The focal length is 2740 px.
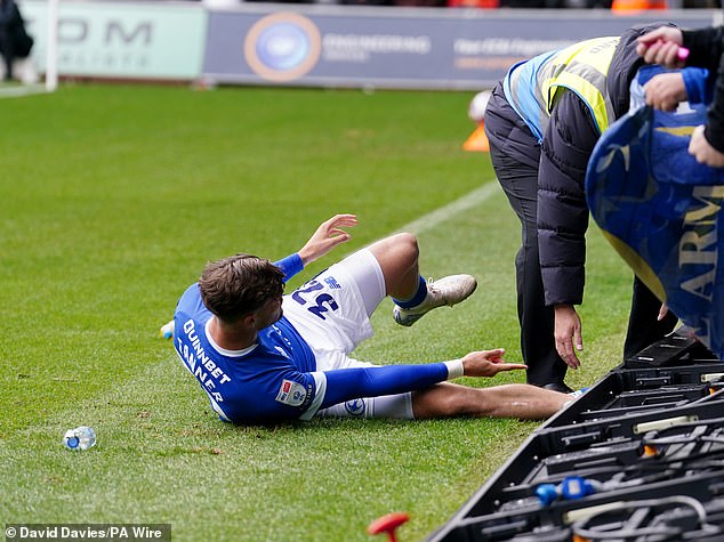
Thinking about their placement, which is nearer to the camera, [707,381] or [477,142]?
[707,381]

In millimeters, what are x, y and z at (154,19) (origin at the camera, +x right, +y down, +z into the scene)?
(-3629, -4399, 48031)

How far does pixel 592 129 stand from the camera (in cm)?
1030

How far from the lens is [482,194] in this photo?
26.0 metres

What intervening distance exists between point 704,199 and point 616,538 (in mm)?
1851

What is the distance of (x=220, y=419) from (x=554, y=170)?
1.84 metres

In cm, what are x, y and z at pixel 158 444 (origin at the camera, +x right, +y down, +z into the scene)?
(-79, 67, 1064)

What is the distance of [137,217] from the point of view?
23.4m

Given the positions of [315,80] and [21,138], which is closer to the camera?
[21,138]

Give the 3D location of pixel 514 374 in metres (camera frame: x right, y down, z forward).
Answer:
(0.73, 0.50, 13.11)

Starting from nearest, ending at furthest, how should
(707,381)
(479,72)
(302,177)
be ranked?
1. (707,381)
2. (302,177)
3. (479,72)

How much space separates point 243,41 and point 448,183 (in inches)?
791

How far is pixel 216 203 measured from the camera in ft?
81.3

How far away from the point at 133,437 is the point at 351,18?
35.7 metres

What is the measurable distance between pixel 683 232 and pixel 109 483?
219cm

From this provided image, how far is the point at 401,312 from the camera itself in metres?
13.5

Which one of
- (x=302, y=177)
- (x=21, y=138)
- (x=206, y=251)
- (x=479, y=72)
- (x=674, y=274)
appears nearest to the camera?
(x=674, y=274)

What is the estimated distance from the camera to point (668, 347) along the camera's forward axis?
1267cm

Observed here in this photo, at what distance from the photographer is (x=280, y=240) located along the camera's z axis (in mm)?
20906

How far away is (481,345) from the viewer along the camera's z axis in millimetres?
14219

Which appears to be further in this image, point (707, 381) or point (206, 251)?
point (206, 251)

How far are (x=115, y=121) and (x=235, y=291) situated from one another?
2779cm

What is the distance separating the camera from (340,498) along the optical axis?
928 centimetres
